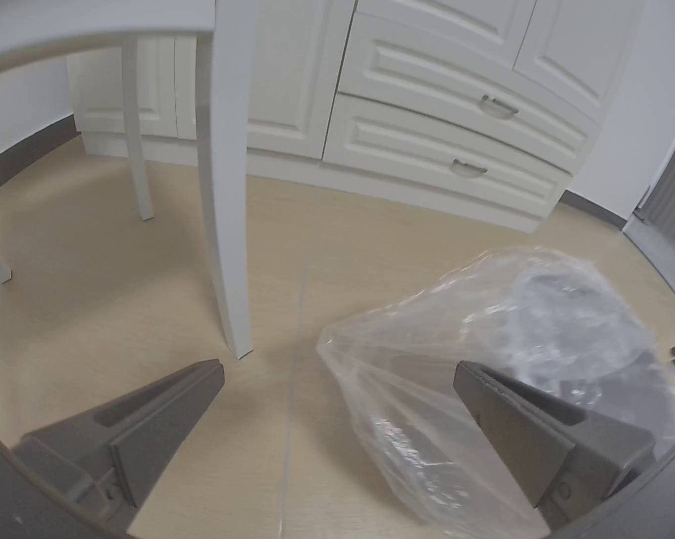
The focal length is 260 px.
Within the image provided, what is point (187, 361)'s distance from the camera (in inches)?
12.02

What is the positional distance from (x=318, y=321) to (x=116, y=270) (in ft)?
1.19

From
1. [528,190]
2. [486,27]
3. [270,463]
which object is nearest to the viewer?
[270,463]

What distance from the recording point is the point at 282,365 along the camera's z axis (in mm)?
337

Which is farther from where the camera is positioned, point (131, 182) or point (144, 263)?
point (131, 182)

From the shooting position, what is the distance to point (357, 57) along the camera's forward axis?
43.8cm

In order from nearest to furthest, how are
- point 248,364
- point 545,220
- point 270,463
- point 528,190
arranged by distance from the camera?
1. point 270,463
2. point 248,364
3. point 528,190
4. point 545,220

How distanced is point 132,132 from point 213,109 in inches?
14.93

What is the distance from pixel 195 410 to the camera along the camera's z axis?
7.8cm

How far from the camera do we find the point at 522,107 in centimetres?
48.6

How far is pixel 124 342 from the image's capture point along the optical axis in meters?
0.29

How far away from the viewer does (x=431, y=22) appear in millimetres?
372

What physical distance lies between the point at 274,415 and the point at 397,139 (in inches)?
24.62

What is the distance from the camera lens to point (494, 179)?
0.65m

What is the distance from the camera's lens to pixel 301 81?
0.48 meters

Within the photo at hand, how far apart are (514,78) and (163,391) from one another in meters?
0.79

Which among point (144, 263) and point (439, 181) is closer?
point (144, 263)

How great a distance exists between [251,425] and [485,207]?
2.707 feet

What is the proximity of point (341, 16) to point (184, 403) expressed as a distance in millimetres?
642

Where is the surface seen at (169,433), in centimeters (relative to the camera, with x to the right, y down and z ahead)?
(-5.1, 5.2, 6.3)

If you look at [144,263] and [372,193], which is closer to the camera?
[144,263]

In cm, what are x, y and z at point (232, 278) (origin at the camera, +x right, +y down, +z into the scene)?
(-9.3, 0.9, 21.9)

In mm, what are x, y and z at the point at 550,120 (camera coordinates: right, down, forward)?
(590, -390, 499)
